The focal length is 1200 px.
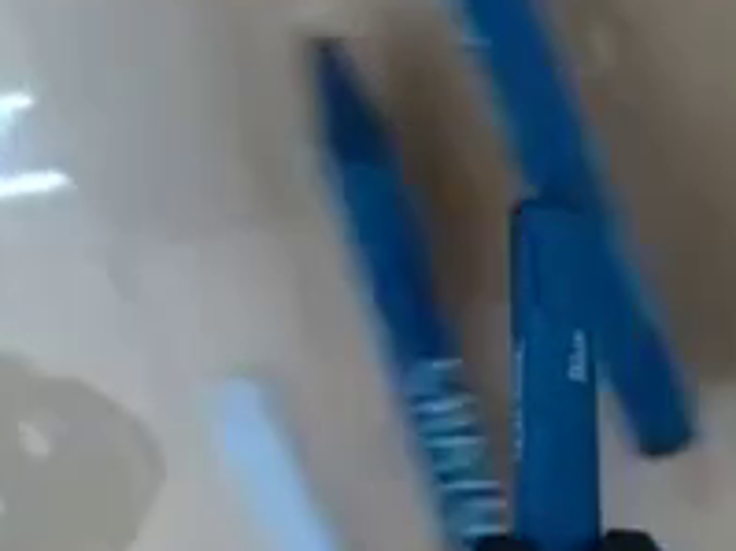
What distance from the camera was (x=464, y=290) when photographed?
138 millimetres

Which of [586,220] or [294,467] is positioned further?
[294,467]

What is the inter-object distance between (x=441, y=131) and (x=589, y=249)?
0.03m

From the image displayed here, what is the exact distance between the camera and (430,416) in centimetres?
13.8

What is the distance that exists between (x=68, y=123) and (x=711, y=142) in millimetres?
77

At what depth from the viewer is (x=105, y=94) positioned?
0.15 m

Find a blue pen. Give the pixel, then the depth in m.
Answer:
(552, 434), 0.102 m

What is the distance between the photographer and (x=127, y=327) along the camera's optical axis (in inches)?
6.21

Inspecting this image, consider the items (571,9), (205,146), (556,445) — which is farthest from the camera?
(205,146)

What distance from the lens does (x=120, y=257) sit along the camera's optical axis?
0.506 ft

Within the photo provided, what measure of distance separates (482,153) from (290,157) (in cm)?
2.3

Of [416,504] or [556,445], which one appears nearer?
[556,445]

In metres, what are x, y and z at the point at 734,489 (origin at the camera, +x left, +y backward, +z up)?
(-0.042, -0.134, -0.025)

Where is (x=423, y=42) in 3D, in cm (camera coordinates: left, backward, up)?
(-0.6, -13.1, 2.5)

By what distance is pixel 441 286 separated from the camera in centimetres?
13.9

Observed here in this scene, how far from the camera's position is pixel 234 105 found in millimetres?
141

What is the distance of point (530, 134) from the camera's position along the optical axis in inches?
4.55

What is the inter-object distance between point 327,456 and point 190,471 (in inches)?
0.83
